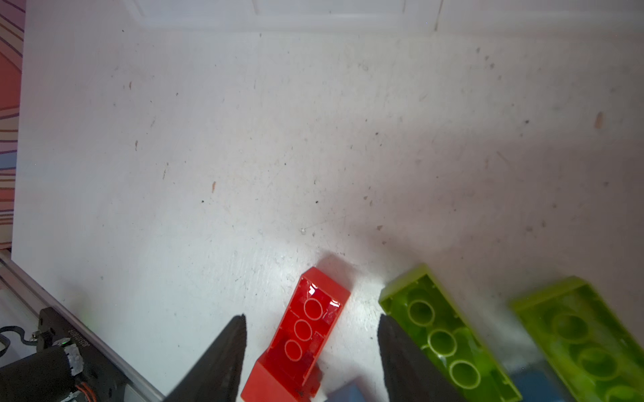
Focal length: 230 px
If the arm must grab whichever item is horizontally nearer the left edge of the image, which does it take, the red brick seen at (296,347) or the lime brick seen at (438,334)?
The red brick.
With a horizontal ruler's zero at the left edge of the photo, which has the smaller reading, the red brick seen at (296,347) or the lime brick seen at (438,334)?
The red brick.
